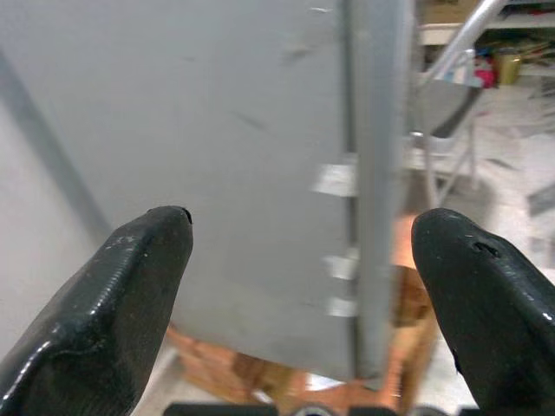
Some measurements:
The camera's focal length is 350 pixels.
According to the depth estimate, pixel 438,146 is 85.7 centimeters from the camera.
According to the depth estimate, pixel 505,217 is 117.9 centimeters from the camera.
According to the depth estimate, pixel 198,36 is 27.2 centimeters from the camera.
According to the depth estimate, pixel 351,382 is 56.8 centimeters from the camera.
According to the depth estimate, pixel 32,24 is 32.9 centimeters from the camera.
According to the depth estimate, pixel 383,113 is 25.9 centimeters from the camera.
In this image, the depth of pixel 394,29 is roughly 22.1 centimeters.
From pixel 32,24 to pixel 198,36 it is 18.2 centimeters.
